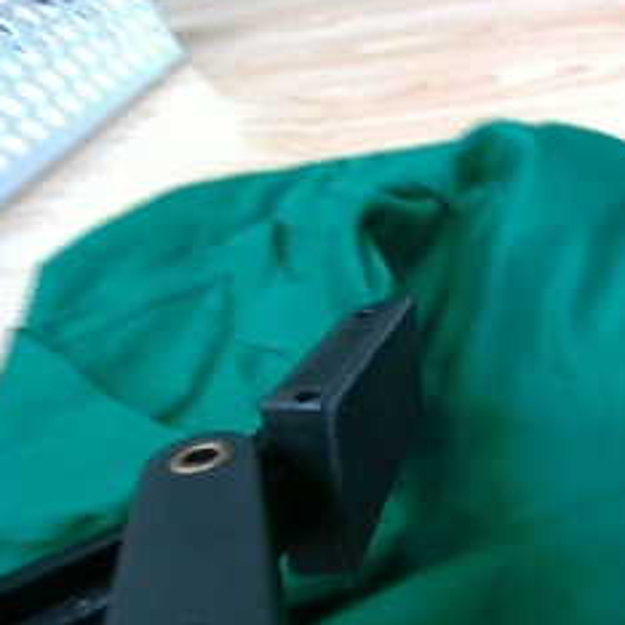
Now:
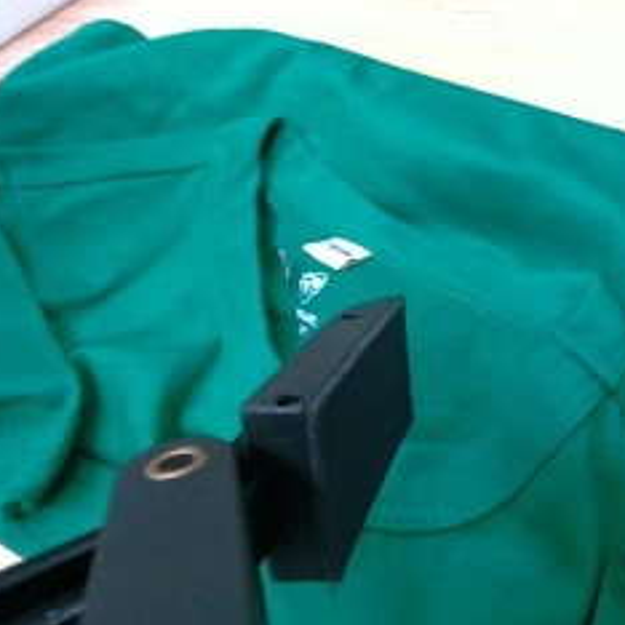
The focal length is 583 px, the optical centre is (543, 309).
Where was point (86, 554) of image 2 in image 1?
on the gripper
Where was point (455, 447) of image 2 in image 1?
hidden
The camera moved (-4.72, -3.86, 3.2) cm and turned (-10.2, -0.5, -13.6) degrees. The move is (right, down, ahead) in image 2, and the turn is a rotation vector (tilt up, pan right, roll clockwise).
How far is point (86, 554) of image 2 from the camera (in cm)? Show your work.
Same point in image 1: it moves with the camera, so can't triangulate
Depth ≈ 5.6 cm
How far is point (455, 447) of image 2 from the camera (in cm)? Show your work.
Same point in image 1: hidden, so can't triangulate
Depth ≈ 13.1 cm
